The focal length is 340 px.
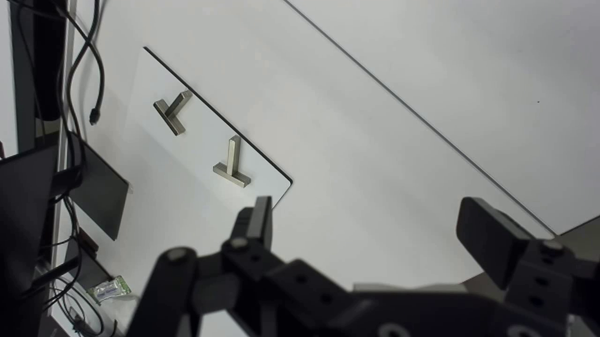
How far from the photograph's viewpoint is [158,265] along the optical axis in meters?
0.103

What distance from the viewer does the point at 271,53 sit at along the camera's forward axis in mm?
419

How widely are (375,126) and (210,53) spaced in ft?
0.811

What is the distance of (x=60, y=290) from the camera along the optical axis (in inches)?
51.68

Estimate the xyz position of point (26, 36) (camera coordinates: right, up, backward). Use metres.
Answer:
(-0.586, 0.284, -0.739)

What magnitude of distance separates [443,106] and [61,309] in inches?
69.84

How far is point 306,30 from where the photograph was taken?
0.384 metres

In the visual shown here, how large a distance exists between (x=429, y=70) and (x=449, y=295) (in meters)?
0.286

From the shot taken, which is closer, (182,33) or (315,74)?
(315,74)

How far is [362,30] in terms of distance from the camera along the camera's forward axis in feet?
1.151

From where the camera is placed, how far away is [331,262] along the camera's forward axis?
0.515 meters

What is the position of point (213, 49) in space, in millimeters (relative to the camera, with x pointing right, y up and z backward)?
(-116, 161, -464)

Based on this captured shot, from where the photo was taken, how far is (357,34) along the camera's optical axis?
0.355 m

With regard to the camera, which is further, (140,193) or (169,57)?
(140,193)

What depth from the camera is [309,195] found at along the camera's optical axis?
1.585ft

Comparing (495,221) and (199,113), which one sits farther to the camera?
(199,113)

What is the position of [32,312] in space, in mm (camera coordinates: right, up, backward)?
(-638, -344, -823)

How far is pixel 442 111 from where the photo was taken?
0.344 m

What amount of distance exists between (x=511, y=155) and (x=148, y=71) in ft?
1.691

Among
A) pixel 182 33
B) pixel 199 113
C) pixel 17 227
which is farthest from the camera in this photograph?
pixel 17 227

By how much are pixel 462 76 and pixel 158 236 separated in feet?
2.241

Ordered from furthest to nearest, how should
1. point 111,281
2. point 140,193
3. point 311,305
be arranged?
point 111,281
point 140,193
point 311,305

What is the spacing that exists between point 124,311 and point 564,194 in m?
1.198
